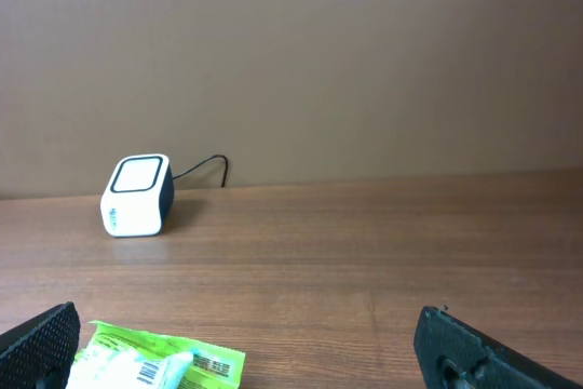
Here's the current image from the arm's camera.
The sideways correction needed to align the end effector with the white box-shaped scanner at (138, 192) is 15.9 cm to the left.
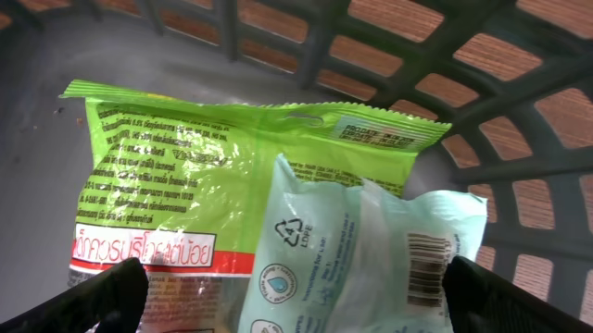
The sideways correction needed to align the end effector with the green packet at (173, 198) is 4.0 cm to the left.
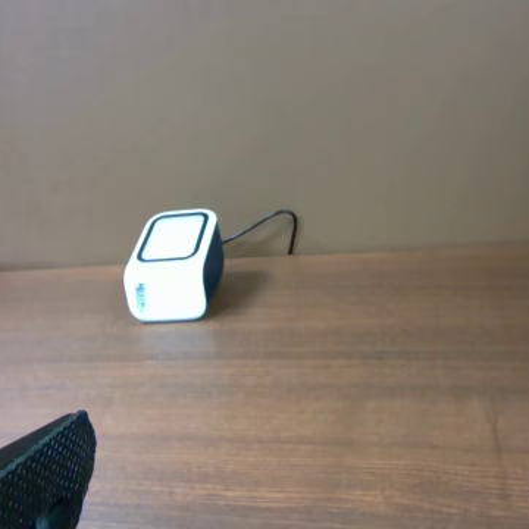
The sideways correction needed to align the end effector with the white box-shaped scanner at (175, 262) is 15.9 cm to the left.
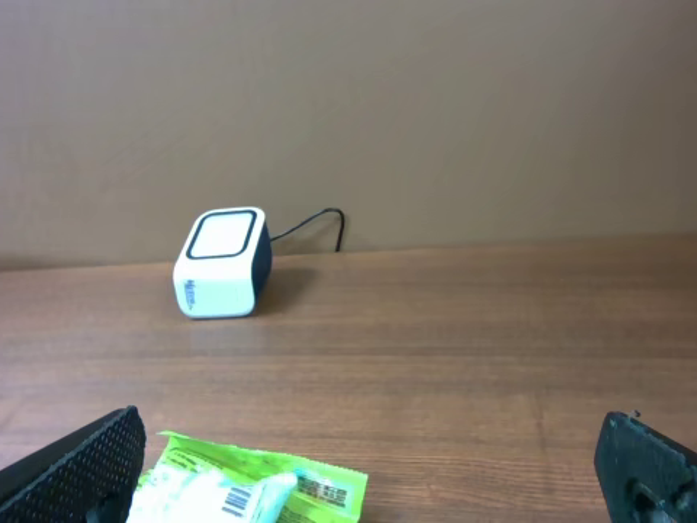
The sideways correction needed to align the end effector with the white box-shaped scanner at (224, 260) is 15.9 cm to the left.
